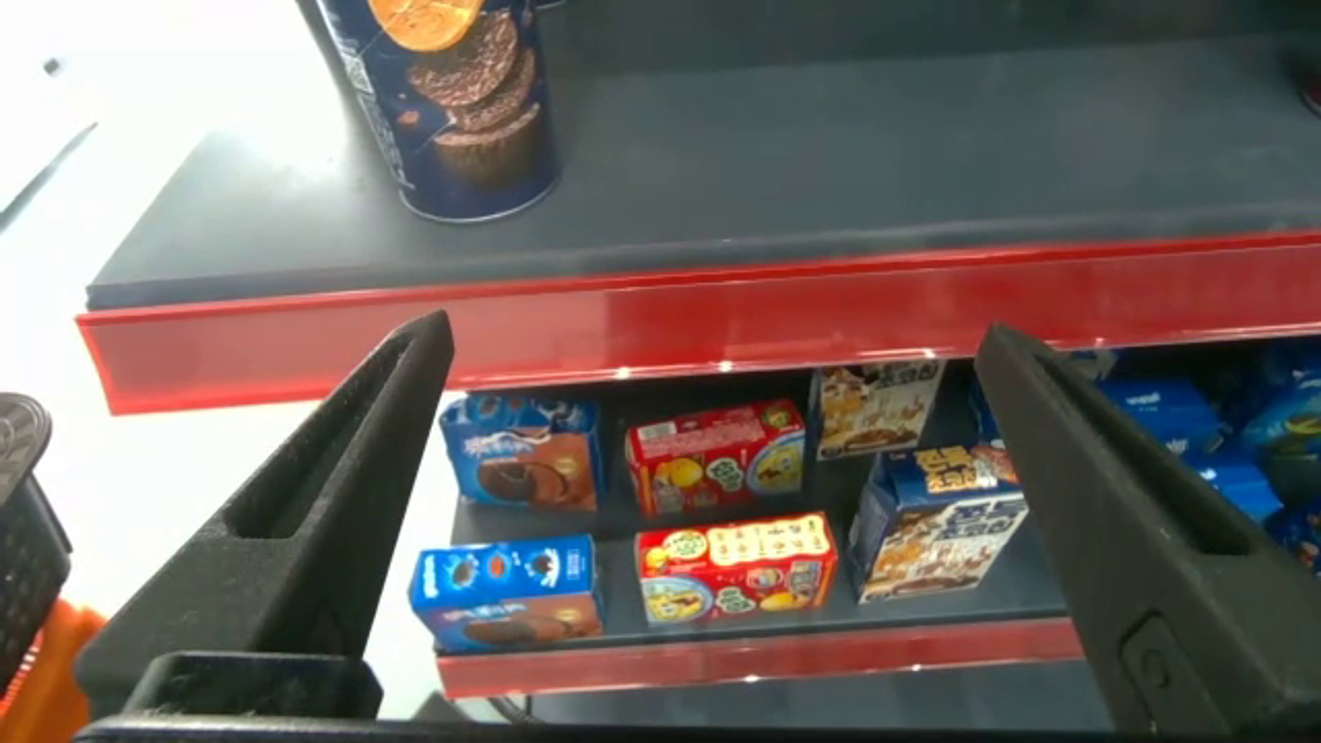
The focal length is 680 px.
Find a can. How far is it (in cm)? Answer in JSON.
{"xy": [442, 58], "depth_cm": 20.6}
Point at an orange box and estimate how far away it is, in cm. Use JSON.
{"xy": [750, 566], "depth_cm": 49.8}
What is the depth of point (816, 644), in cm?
53.8
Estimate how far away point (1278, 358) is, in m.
0.555
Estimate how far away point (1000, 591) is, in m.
0.549
